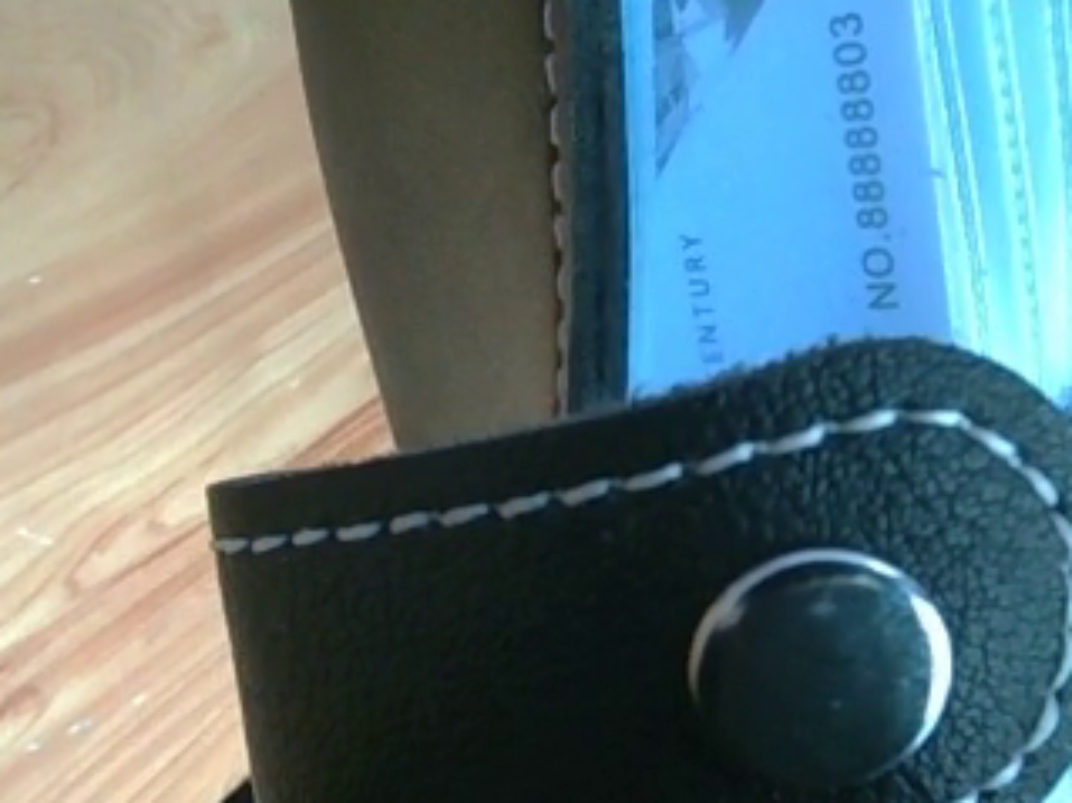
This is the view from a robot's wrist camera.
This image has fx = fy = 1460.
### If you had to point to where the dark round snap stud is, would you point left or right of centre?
right

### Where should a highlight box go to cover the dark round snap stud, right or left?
right

